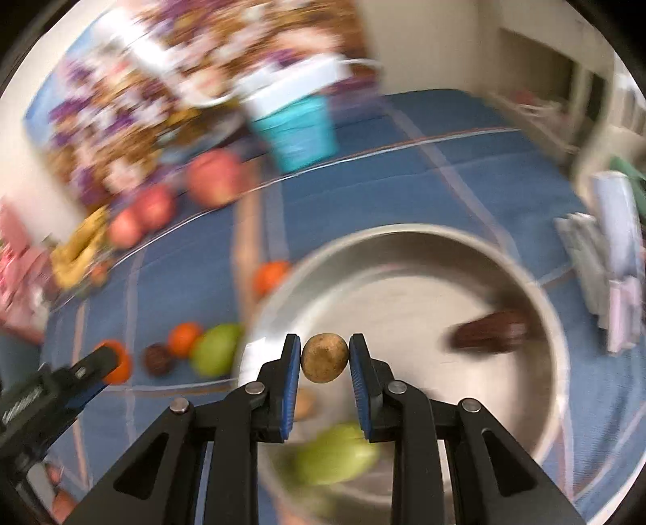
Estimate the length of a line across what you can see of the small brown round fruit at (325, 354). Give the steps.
Real span: about 2.5 cm
Opposite edges: (325, 332), (325, 383)
Span in pixels = 383 - 332 = 51 px
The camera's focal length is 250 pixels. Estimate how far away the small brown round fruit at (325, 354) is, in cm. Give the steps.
Distance from the camera = focal length * real span / span in pixels = 250 * 2.5 / 51 = 12.3 cm
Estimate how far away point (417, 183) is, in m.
0.234
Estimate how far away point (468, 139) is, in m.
0.253
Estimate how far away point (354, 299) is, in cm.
19.8
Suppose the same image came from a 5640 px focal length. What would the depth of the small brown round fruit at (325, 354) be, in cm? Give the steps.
Distance from the camera = focal length * real span / span in pixels = 5640 * 2.5 / 51 = 276.5 cm
